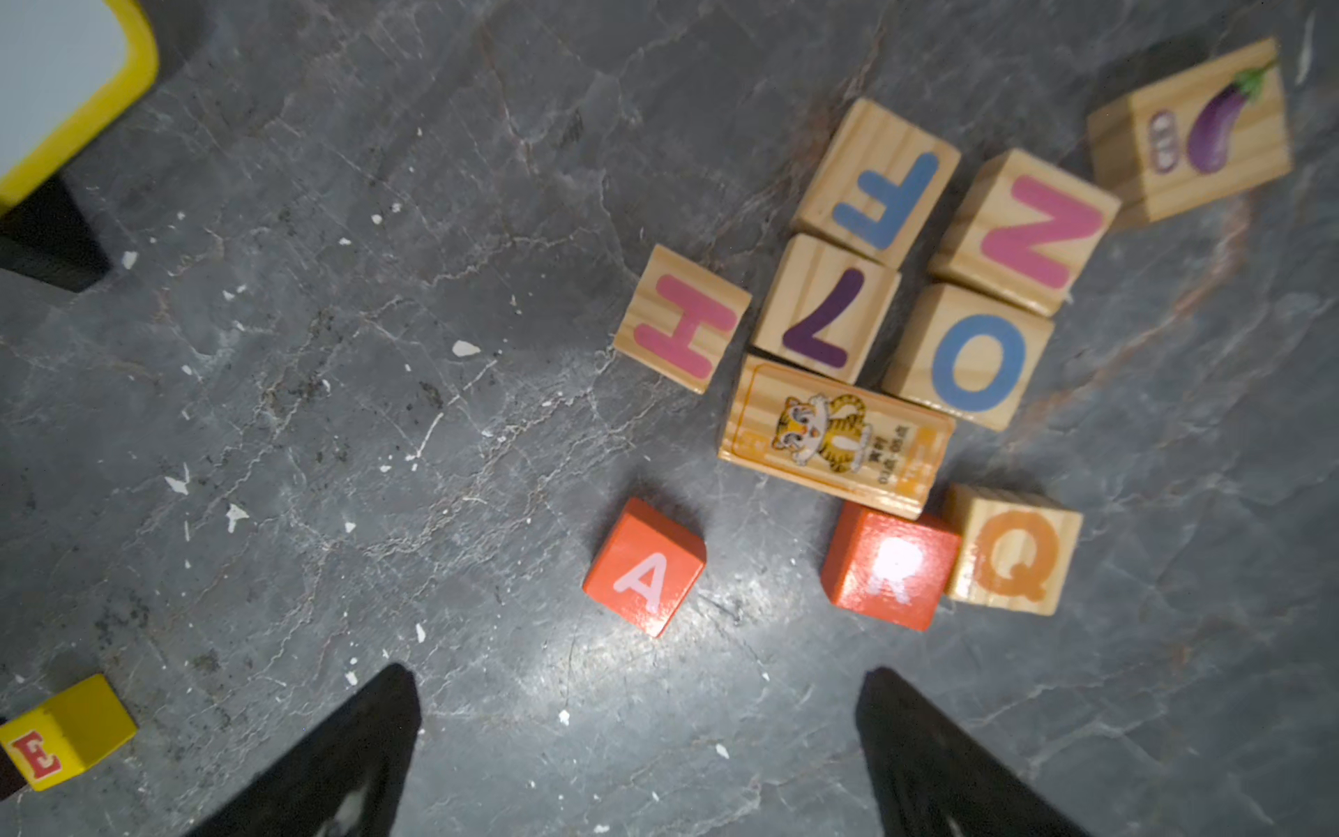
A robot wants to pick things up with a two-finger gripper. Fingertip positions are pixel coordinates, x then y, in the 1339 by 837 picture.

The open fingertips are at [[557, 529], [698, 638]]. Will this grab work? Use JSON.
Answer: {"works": true}

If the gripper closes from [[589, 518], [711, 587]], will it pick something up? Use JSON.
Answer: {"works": true}

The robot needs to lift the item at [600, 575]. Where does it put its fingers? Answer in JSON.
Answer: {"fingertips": [[579, 513], [713, 601]]}

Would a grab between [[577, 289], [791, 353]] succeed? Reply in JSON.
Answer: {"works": false, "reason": "blocked"}

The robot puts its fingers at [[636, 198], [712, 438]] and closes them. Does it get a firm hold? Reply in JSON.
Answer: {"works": false, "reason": "blocked"}

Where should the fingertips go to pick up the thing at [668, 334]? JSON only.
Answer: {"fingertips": [[641, 423], [725, 206]]}

